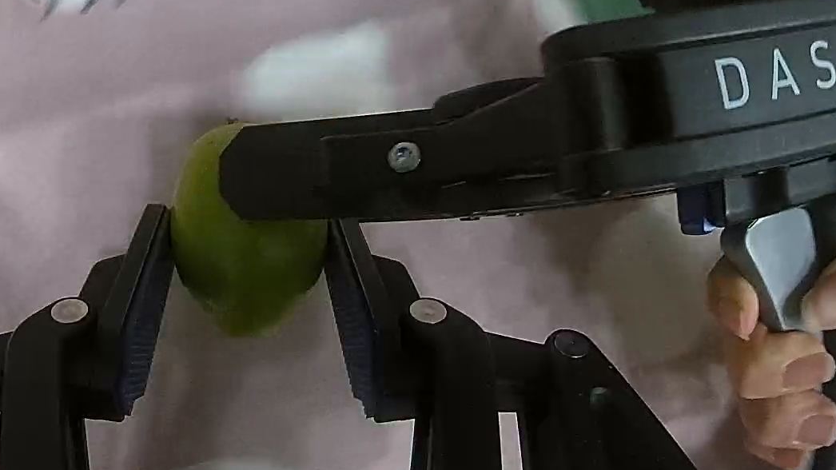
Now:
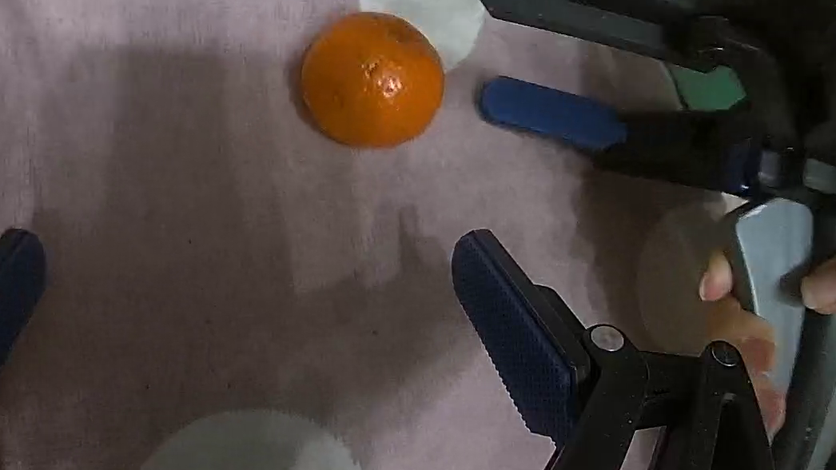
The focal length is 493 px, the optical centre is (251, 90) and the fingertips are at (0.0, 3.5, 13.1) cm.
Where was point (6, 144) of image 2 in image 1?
[14, 309]
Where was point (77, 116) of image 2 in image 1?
[59, 276]
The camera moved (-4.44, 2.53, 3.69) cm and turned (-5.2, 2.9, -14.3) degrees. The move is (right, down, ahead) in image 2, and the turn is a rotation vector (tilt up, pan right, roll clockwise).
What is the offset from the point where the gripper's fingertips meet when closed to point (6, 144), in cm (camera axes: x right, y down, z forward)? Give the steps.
Match in image 1: (14, 309)
Lens distortion: too large to triangulate
Depth ≈ 11.5 cm
Right of the camera ≈ -6.3 cm
Down from the camera ≈ 1.4 cm
Offset = (right, down, depth) - fingertips = (-6.3, 1.4, 11.5) - (0.0, 3.5, 13.1) = (-6.3, -2.1, -1.6) cm
Between the fingers? no
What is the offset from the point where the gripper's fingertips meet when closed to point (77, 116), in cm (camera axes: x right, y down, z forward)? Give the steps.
Match in image 1: (59, 276)
Lens distortion: too large to triangulate
Depth ≈ 12.9 cm
Right of the camera ≈ -4.8 cm
Down from the camera ≈ 0.7 cm
Offset = (right, down, depth) - fingertips = (-4.8, 0.7, 12.9) - (0.0, 3.5, 13.1) = (-4.8, -2.8, -0.2) cm
Between the fingers? no
